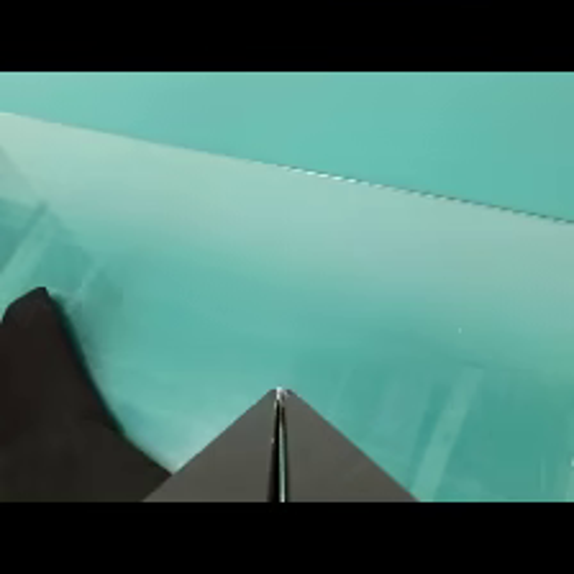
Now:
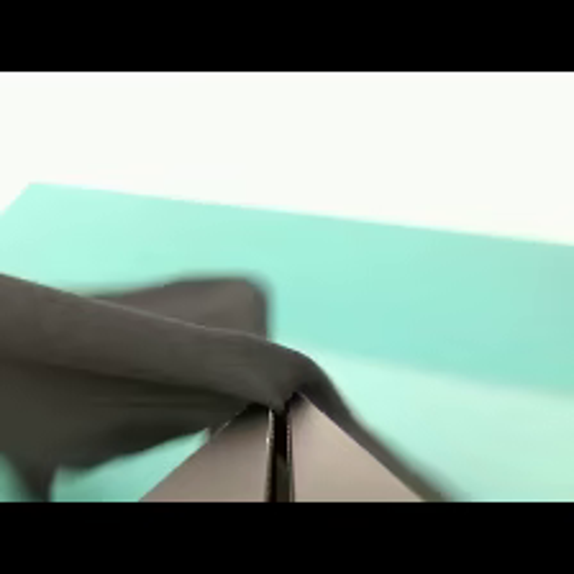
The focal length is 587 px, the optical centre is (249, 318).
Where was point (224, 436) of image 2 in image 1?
on the gripper
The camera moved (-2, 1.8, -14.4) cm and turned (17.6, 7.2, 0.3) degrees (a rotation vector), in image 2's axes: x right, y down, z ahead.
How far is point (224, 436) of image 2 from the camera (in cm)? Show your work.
Same point in image 1: it moves with the camera, so can't triangulate
Estimated depth ≈ 13.2 cm
